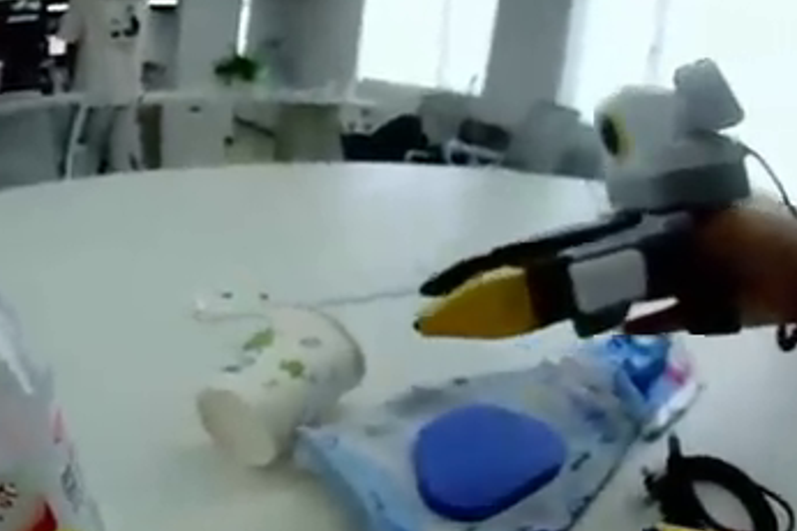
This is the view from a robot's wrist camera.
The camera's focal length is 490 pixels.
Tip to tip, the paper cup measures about 10 centimeters.
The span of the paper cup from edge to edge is 5 centimeters.
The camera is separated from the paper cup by 26 centimeters.
